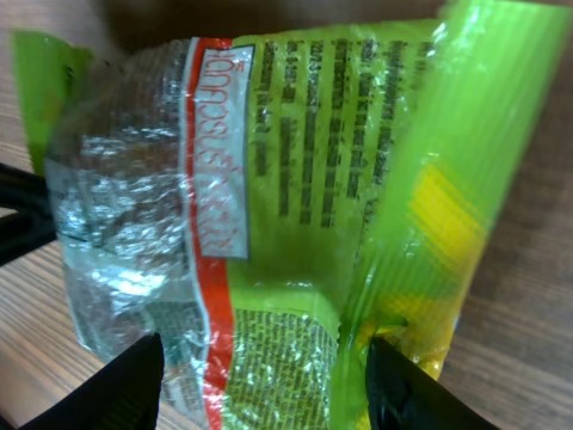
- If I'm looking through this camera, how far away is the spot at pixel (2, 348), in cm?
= 28.1
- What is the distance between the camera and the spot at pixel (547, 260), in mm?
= 86
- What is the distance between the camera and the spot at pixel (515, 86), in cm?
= 7.2
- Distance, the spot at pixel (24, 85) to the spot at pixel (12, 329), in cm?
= 21.8
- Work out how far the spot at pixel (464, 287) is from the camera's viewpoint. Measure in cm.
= 9.0
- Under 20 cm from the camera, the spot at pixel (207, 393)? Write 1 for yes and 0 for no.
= 1
